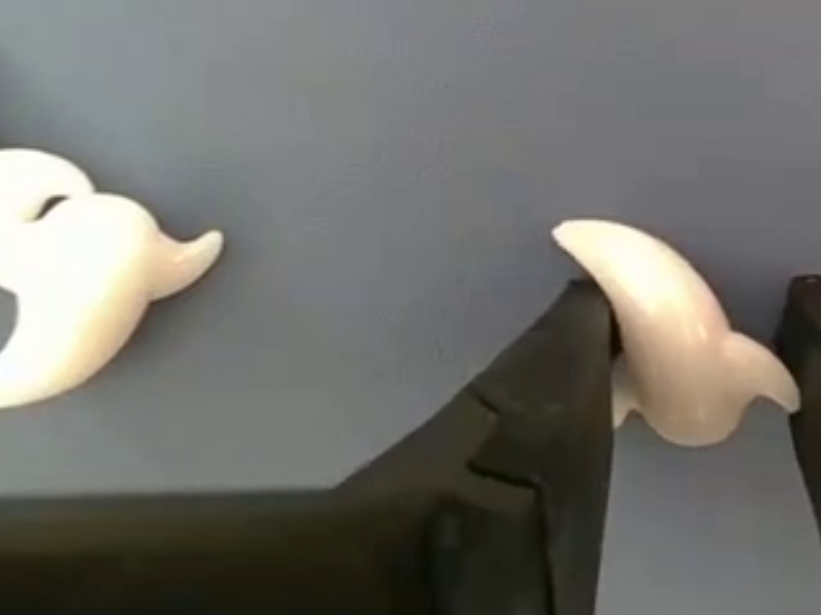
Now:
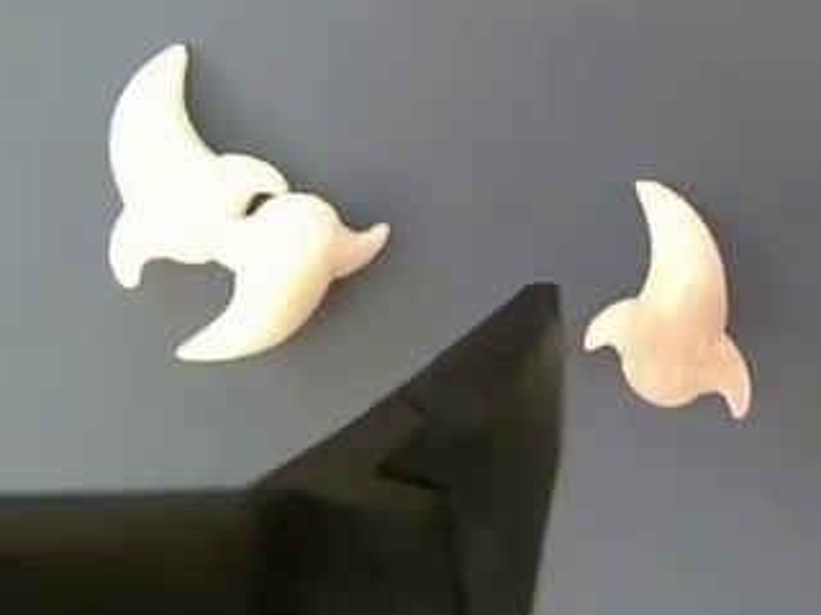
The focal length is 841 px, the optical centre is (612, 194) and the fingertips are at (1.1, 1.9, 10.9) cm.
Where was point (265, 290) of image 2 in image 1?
[60, 318]
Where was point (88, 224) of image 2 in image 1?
out of view
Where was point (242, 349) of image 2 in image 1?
[29, 393]
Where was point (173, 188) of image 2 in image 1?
out of view
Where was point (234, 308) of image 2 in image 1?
[18, 342]
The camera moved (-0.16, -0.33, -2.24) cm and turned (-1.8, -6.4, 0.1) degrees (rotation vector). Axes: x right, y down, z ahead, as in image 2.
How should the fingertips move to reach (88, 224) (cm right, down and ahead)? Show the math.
Same point in image 1: out of view, so can't triangulate
Depth by eye ≈ 13.4 cm
Right of the camera = (x - centre x) · depth / focal length = (88 - 612) · 13.4 / 841 = -8.3 cm
Down from the camera = (y - centre y) · depth / focal length = (224 - 194) · 13.4 / 841 = 0.5 cm
From the fingertips = (right, down, depth) - fingertips = (-8.3, 0.5, 13.4) - (1.1, 1.9, 10.9) = (-9.4, -1.4, 2.5) cm
Would the fingertips close on that exact spot? no
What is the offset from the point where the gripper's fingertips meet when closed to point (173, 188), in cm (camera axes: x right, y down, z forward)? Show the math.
Same point in image 1: out of view, so can't triangulate
Depth by eye ≈ 12.5 cm
Right of the camera = (x - centre x) · depth / focal length = (173 - 612) · 12.5 / 841 = -6.5 cm
Down from the camera = (y - centre y) · depth / focal length = (188 - 194) · 12.5 / 841 = -0.1 cm
From the fingertips = (right, down, depth) - fingertips = (-6.5, -0.1, 12.5) - (1.1, 1.9, 10.9) = (-7.6, -2.0, 1.6) cm
Would the fingertips close on that exact spot? no
